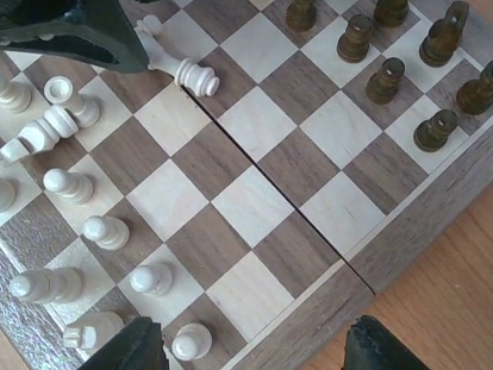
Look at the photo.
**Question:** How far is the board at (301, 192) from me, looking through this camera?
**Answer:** 22.7 cm

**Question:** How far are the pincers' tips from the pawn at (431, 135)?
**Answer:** 15.5 cm

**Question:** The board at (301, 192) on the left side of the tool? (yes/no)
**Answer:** no

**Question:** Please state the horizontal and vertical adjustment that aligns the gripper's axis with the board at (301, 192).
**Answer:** right 2.3 cm, then down 3.3 cm

